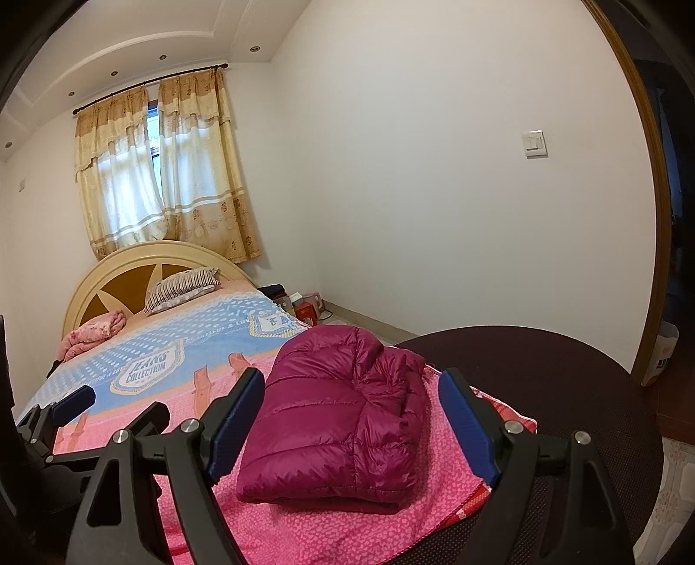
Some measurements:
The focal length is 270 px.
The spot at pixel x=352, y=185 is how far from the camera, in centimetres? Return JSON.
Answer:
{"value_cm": 154.5}
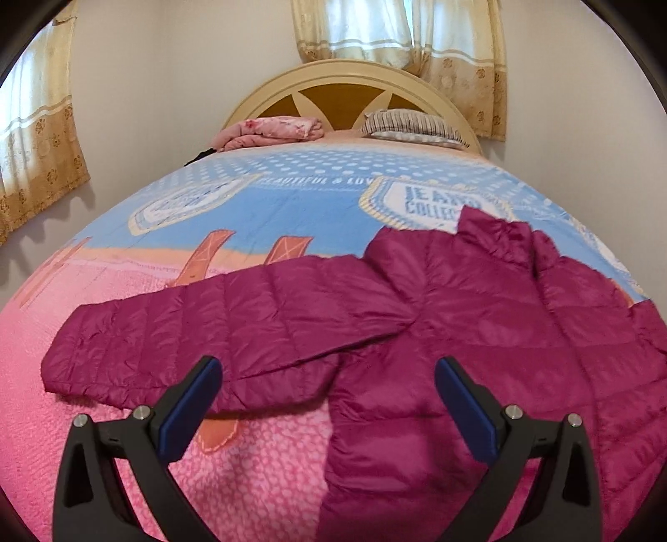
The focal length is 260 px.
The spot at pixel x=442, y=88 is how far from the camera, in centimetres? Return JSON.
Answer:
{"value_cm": 114.9}
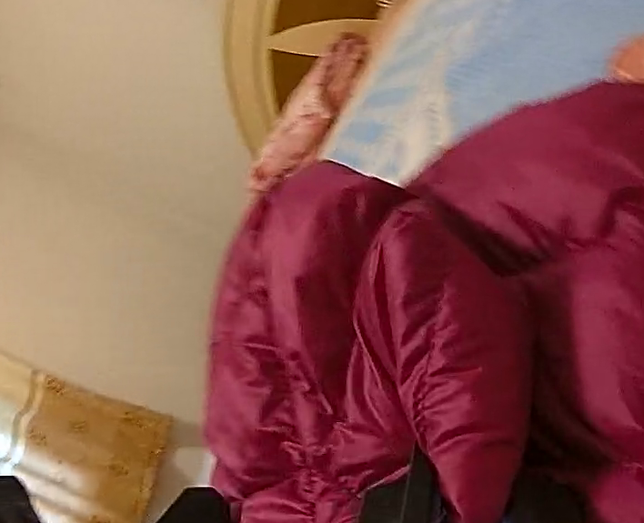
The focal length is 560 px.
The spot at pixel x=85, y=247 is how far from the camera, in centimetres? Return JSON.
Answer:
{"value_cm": 237.0}
